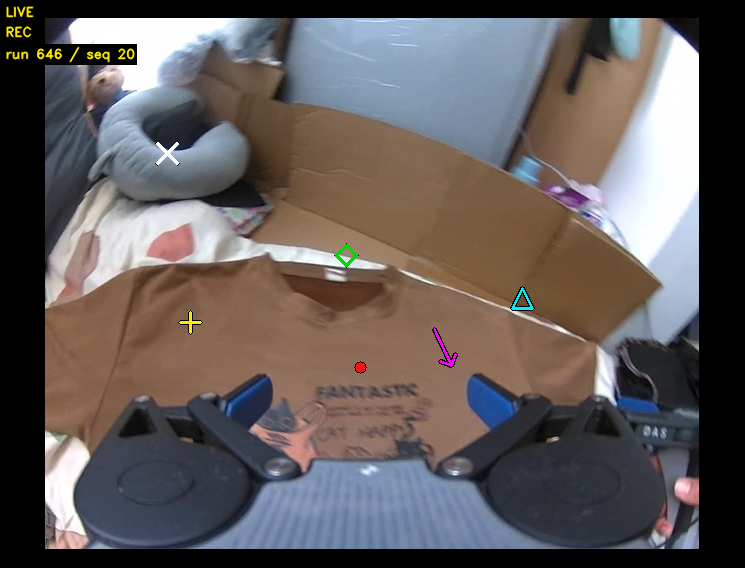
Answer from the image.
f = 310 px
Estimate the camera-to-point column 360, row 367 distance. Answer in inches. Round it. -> about 14 inches
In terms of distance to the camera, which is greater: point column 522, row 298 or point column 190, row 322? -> point column 522, row 298
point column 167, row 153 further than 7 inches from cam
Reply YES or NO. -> YES
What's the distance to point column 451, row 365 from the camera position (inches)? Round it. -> about 15 inches
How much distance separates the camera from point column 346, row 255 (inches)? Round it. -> about 21 inches
